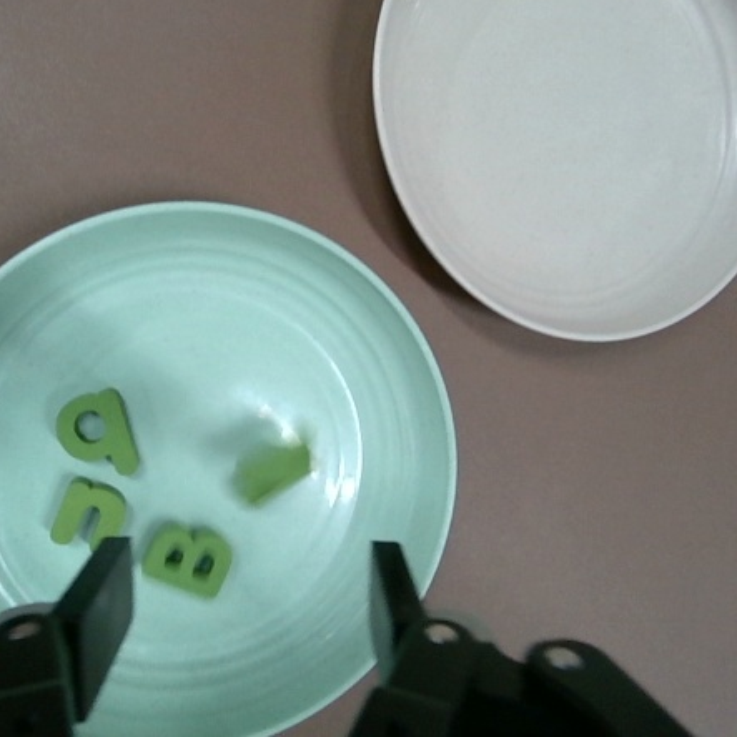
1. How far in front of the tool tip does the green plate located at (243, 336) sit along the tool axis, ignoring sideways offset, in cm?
Around 9.1 centimetres.
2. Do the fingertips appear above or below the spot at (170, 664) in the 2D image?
Above.
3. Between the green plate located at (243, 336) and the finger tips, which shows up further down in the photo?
The finger tips.
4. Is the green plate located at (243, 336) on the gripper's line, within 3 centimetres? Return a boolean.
False
